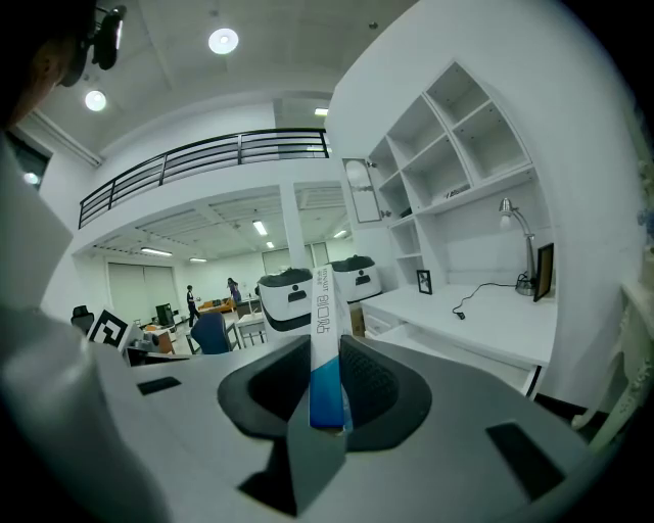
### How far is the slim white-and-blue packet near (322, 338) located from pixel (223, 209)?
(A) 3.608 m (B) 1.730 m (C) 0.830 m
(A) 3.608 m

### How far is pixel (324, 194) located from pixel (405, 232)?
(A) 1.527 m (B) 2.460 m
(B) 2.460 m

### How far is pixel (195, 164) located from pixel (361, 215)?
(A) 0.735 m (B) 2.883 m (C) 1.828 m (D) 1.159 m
(B) 2.883 m

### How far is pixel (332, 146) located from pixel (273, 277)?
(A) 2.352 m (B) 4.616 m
(A) 2.352 m

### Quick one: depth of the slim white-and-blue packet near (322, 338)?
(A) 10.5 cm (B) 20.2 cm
(A) 10.5 cm

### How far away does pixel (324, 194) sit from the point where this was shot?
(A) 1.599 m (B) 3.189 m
(B) 3.189 m

